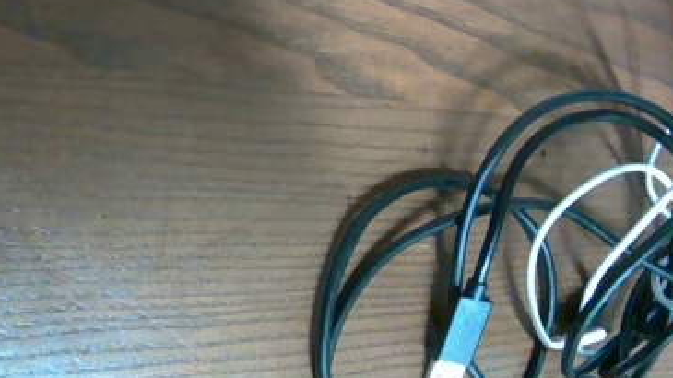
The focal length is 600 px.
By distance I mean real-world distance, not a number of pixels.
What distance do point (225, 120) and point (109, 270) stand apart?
0.057 m

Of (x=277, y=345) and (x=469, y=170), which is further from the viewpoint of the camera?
(x=469, y=170)

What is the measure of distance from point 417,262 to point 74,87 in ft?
0.442

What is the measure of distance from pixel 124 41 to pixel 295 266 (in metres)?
0.088

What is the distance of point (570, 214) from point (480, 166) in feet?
0.180

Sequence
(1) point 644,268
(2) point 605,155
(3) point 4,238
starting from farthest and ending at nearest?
1. (2) point 605,155
2. (1) point 644,268
3. (3) point 4,238

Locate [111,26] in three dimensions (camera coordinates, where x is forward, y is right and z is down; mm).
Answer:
(163, -64, -46)

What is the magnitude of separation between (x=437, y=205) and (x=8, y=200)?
0.150 m

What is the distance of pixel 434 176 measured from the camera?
228 mm

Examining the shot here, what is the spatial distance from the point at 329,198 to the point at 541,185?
4.26 inches

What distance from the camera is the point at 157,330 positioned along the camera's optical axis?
0.560ft

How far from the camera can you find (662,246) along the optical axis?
0.895ft

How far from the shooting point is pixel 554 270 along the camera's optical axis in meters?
0.267

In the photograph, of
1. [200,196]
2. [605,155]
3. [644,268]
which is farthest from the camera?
[605,155]

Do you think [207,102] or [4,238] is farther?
[207,102]

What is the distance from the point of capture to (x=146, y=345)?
6.65 inches

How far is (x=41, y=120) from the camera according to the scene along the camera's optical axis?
15.2cm

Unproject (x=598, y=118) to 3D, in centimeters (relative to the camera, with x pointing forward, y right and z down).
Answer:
(27.4, 11.1, -3.0)

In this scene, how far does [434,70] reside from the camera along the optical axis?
232 mm

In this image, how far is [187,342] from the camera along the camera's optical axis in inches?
6.93

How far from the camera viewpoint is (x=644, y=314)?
276mm

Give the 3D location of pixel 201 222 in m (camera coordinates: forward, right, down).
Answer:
(0.179, -0.041, 0.010)

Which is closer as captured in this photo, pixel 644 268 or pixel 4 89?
pixel 4 89
